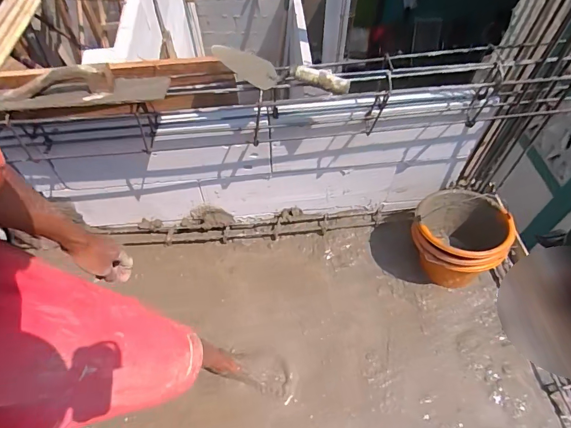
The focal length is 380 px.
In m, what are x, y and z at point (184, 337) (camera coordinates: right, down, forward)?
(-0.195, 0.238, 0.713)

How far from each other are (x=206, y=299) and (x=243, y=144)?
503 millimetres

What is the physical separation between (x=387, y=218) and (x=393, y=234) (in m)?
0.076

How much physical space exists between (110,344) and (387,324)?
0.790 m

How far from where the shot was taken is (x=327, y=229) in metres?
1.269

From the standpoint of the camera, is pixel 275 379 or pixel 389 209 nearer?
pixel 275 379

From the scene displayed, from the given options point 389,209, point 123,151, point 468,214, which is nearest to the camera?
point 123,151

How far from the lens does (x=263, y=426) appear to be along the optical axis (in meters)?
0.939

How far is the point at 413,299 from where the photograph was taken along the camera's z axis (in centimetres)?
113.1

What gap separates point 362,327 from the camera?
3.559 ft

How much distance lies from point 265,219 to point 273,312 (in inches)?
12.34

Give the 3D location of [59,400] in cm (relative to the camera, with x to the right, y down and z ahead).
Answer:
(-30.1, 24.8, 48.5)

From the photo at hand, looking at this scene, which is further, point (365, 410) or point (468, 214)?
point (468, 214)

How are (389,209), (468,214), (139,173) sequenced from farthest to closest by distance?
1. (389,209)
2. (468,214)
3. (139,173)

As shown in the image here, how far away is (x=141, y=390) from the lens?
0.615 metres

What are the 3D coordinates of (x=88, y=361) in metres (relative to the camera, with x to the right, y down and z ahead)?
(-0.261, 0.195, 0.485)

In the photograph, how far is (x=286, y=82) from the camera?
0.840m

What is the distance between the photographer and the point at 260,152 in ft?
3.409

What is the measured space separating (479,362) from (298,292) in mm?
524

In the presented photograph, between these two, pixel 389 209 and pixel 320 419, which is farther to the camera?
pixel 389 209

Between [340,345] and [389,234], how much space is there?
1.298ft

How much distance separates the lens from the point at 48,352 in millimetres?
441

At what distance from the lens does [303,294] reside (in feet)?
3.836
